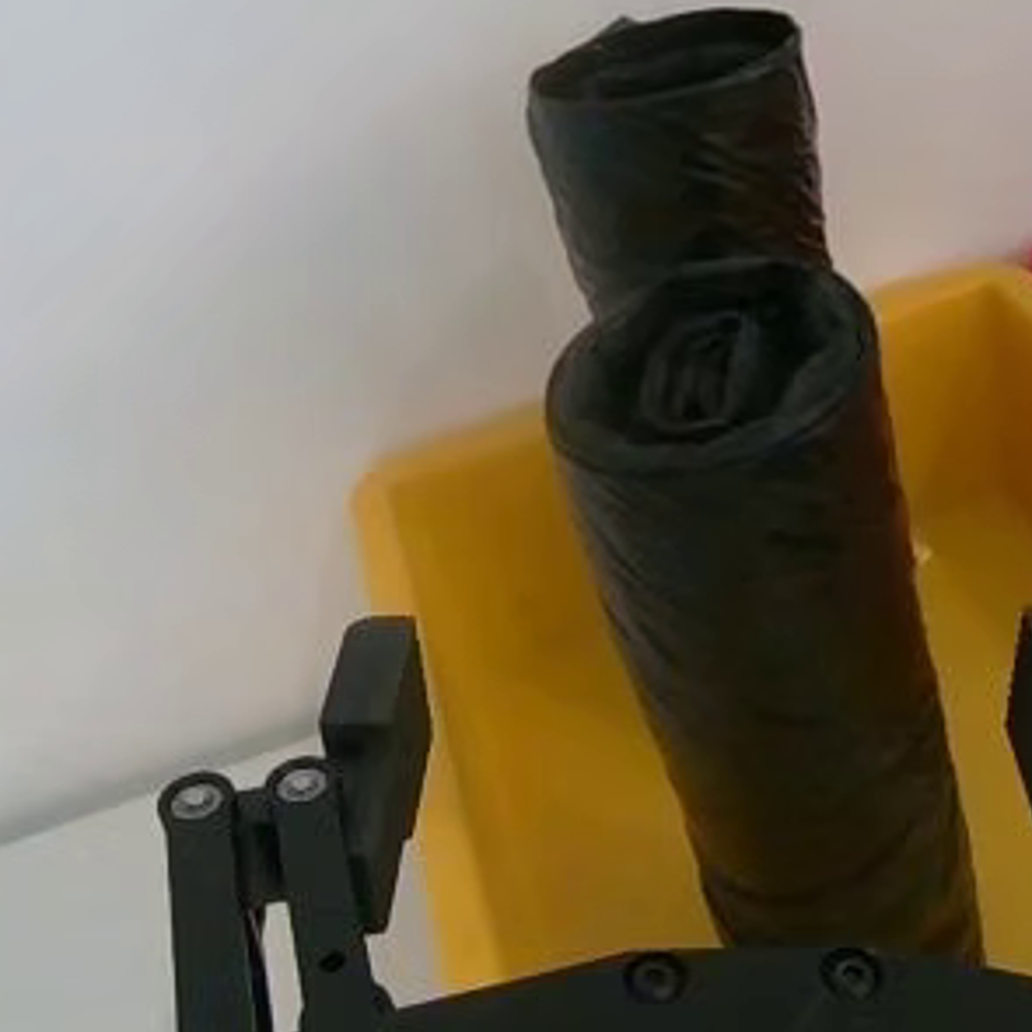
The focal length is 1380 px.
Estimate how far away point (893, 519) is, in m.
0.18
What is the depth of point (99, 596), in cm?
36.0
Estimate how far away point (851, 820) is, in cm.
20.1
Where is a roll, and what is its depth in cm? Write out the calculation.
Pixel: (767, 638)
Opposite edges: (621, 650), (913, 597)
Apparent span = √((913 - 621)² + (650 - 597)²) = 297 px
Physical span ≈ 4.1 cm
Distance = focal length · physical span / apparent span = 1380 · 4.1 / 297 = 19.1 cm
